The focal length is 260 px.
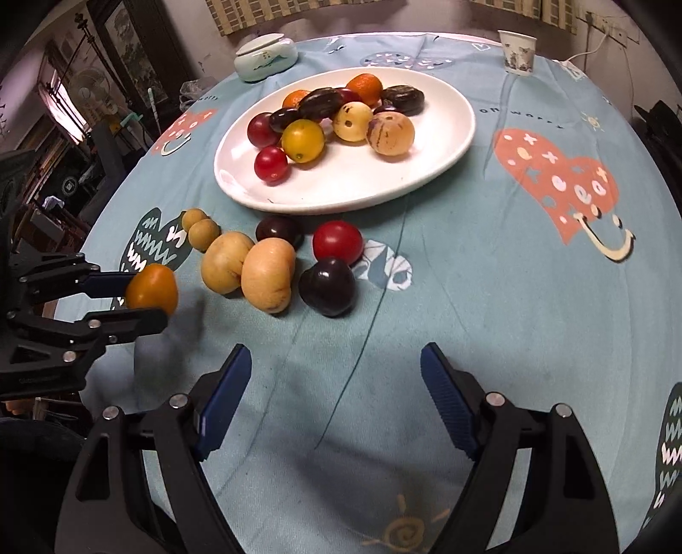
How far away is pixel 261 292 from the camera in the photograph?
0.467 feet

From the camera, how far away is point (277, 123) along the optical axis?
207mm

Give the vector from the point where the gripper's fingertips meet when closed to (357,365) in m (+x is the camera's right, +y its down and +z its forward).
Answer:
(0.010, 0.012, 0.013)

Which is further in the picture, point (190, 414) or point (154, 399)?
point (154, 399)

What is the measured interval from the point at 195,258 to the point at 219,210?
0.05m

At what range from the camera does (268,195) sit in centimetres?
20.9

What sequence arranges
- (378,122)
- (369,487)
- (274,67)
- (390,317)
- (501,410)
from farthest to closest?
(274,67)
(378,122)
(390,317)
(369,487)
(501,410)

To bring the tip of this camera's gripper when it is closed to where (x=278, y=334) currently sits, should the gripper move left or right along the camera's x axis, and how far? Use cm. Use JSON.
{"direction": "left", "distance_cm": 3.9}

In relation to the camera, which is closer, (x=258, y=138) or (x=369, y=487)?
(x=369, y=487)

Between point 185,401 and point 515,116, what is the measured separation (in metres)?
0.37

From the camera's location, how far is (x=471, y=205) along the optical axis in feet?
0.56

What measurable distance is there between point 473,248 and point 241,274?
154mm

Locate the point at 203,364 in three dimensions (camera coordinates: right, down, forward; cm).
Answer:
(-9.4, 6.1, 16.1)

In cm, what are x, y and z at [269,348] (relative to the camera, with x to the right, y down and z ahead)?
(-4.3, 4.4, 15.8)

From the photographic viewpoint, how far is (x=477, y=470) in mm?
45

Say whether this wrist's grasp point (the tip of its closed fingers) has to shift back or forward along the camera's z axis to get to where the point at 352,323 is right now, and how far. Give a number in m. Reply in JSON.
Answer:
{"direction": "forward", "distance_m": 0.025}

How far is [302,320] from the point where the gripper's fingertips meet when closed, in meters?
0.04

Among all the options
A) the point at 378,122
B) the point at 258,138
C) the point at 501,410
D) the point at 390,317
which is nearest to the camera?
the point at 501,410

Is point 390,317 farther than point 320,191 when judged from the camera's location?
No

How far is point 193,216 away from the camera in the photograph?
8.29 inches

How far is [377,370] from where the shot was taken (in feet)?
0.46

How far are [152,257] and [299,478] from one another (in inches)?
9.74

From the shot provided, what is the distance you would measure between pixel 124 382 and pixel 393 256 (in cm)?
25.6

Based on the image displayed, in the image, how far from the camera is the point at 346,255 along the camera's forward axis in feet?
0.52

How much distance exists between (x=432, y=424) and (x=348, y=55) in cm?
57.2

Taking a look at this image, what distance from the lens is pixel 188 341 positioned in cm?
17.2

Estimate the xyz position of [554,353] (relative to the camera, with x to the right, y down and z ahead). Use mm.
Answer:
(132, 45, 114)
